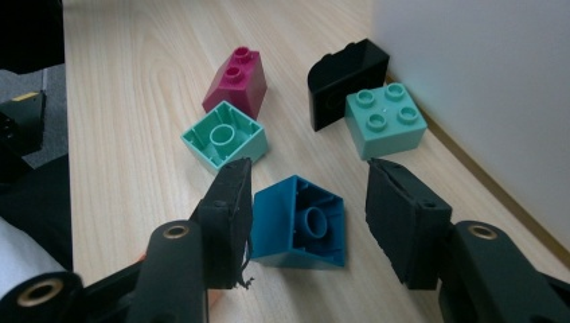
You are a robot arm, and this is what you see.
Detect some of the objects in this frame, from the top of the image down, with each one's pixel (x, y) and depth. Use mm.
- black toy block: [362, 65], 151 mm
- magenta toy block: [241, 82], 159 mm
- blue toy block: [386, 120], 141 mm
- teal toy block: [226, 133], 157 mm
- blue toy block: [297, 224], 120 mm

